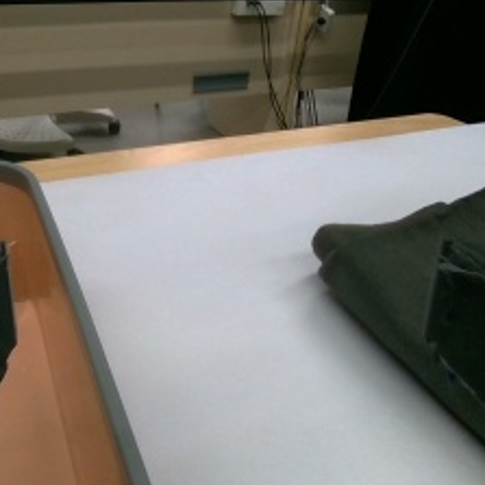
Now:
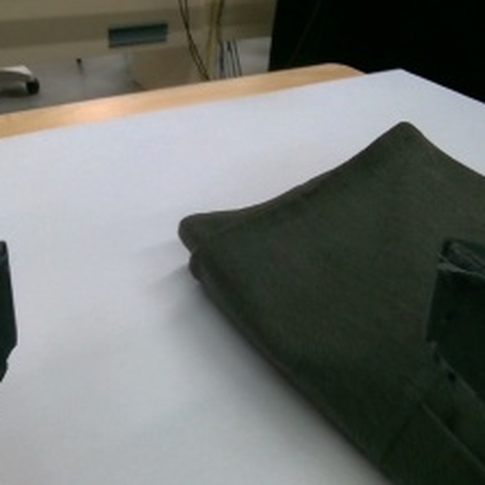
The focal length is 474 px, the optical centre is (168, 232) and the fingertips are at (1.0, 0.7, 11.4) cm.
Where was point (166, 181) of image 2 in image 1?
[286, 209]
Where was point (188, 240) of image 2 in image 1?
[324, 246]
